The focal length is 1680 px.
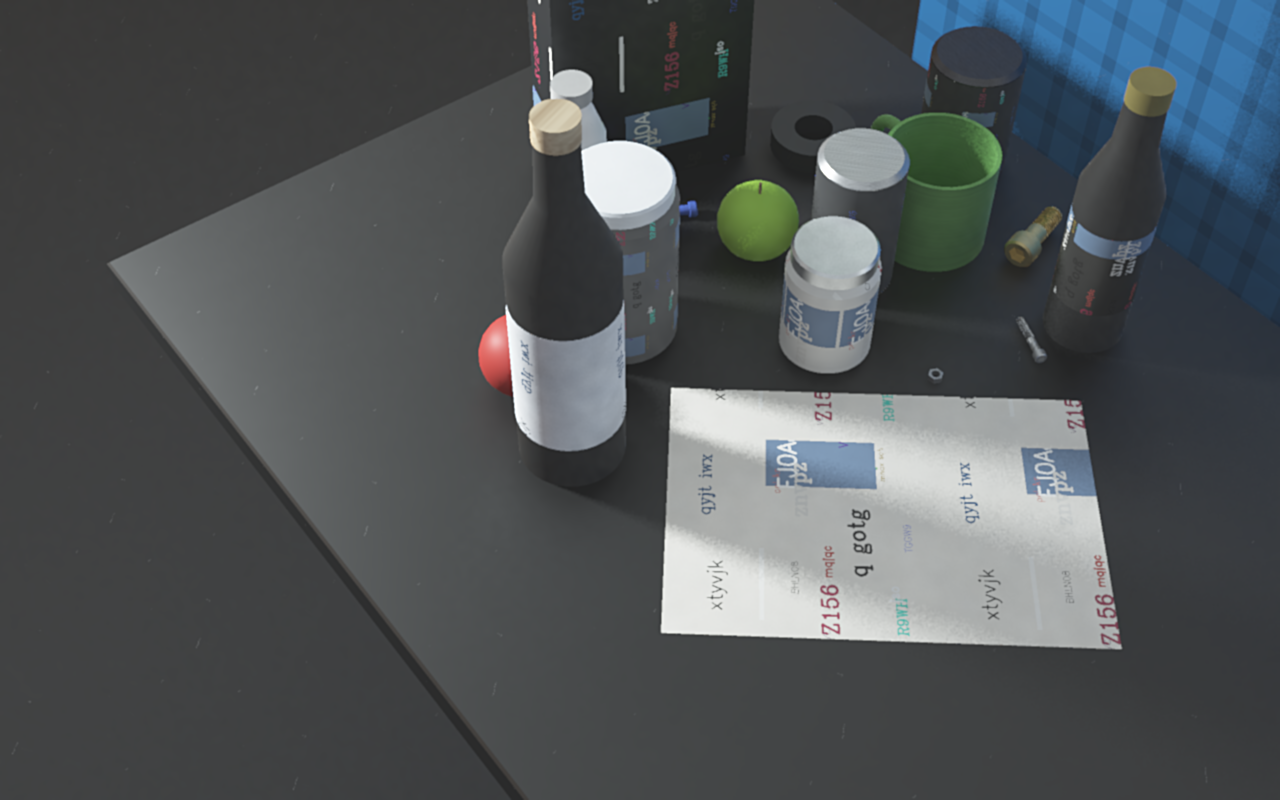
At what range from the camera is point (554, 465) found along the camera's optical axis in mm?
1158

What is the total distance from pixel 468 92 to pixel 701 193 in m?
1.503

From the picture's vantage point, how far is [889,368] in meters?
1.244

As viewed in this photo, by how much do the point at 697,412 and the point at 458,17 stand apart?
6.130 feet

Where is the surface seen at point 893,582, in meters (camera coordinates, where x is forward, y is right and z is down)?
(1.120, 0.169, 0.121)

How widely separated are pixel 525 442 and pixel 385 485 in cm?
10.4

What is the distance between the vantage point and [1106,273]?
46.85 inches

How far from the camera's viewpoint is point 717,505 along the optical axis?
45.75 inches

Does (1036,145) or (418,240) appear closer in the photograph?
(418,240)

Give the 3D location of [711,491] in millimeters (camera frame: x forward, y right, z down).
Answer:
(1170, 50, 64)

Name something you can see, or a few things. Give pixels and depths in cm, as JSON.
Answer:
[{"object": "jar", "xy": [830, 294], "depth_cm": 117.4}, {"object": "bottle", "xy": [1112, 222], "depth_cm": 115.4}]

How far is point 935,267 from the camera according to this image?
4.282 feet

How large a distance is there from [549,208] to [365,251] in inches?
14.14

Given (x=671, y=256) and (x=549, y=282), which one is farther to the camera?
(x=671, y=256)

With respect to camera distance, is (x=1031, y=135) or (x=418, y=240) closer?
(x=418, y=240)

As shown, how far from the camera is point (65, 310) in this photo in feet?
8.109

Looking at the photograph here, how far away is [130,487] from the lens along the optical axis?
2260mm

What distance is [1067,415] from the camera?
1.214 meters
